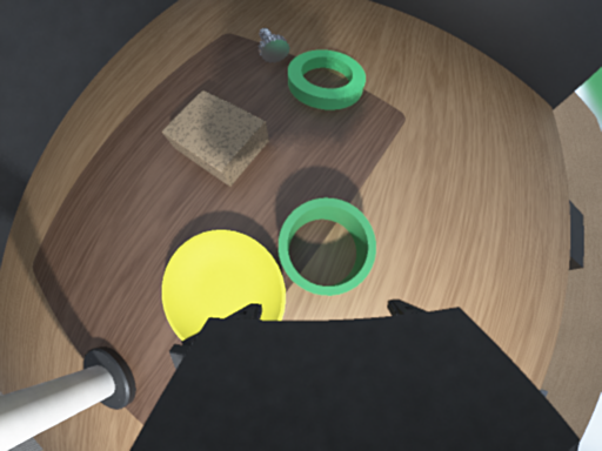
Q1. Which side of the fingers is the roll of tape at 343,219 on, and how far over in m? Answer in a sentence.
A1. Seen from the wrist camera, the roll of tape at 343,219 is offset from the fingertips by 0.030 m right.

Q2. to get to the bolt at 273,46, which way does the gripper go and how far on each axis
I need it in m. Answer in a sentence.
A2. My fingers reach the bolt at 273,46 once I move 0.059 m left, 0.271 m up and 0.247 m forward.

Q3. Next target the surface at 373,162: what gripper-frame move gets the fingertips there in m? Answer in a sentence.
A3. In the end effector's own frame, reaching the surface at 373,162 takes a move of 0.076 m right, 0.083 m up and 0.200 m forward.

